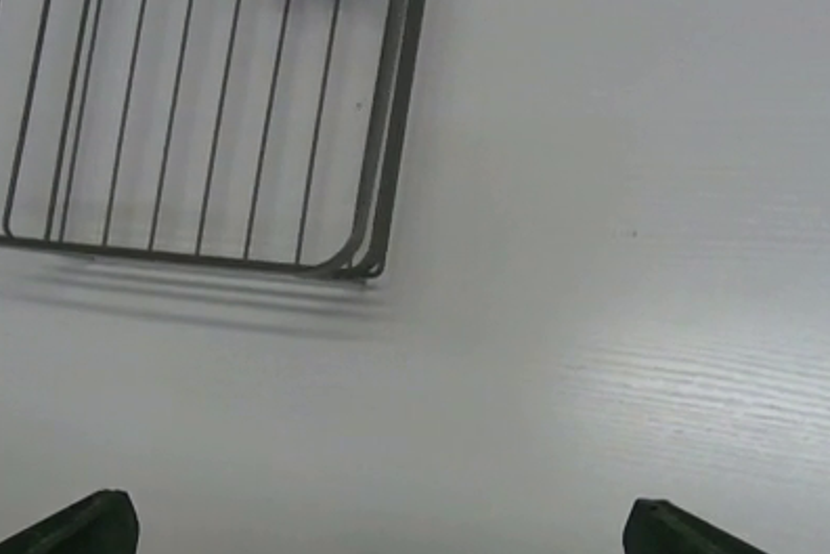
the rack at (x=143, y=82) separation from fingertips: 0.424 meters
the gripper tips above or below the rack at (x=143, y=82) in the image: below
